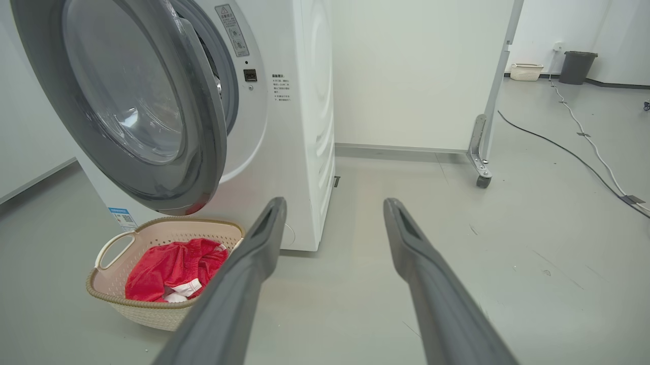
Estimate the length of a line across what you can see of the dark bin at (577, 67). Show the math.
Physical size ≈ 22.5 cm
Edge pixels: (563, 64), (589, 70)
Size in the image = √((589 − 563)² + (70 − 64)²) = 27 px
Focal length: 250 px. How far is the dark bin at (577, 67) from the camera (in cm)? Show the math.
Depth = focal length × physical size / size in the image = 250 × 22.5 / 27 = 208.3 cm
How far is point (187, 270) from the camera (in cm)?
49.9
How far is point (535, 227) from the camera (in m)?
0.725
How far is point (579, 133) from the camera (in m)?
1.308
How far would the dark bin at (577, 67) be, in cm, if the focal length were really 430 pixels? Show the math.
Depth = focal length × physical size / size in the image = 430 × 22.5 / 27 = 358.3 cm
